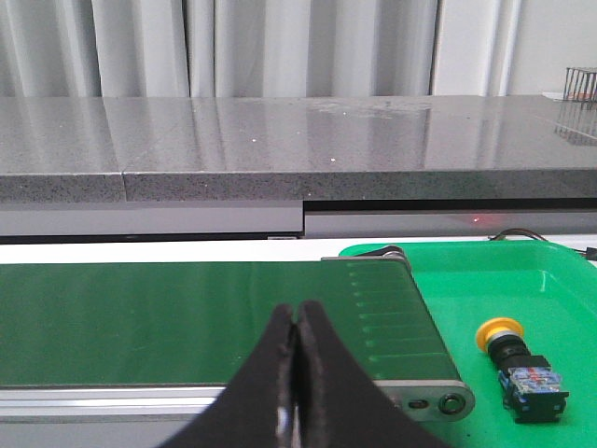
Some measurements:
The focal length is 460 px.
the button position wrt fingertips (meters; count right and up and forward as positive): [0.163, -0.153, 0.189]
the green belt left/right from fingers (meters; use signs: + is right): -0.084
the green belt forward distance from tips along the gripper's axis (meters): 0.192
